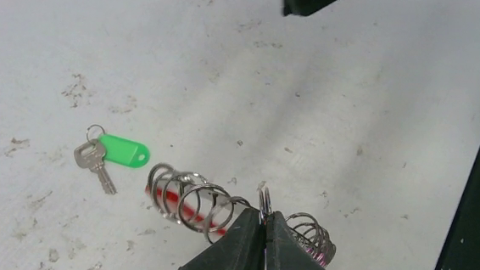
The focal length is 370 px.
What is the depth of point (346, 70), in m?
0.38
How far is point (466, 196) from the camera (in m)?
0.33
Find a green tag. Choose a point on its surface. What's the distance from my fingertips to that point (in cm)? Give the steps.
Where the fingertips would meet: at (264, 217), depth ≈ 14.9 cm
Green tag: at (127, 154), depth ≈ 30.8 cm
Ahead = object depth - fingertip depth = 30.8 - 14.9 = 15.9 cm
Right of the fingertips ≈ -12.1 cm
Down from the fingertips ≈ -3.5 cm
Total distance = sqrt(ahead^2 + right^2 + down^2) = sqrt(15.9^2 + (-12.1)^2 + (-3.5)^2) = 20.3 cm
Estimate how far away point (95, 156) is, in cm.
30.5
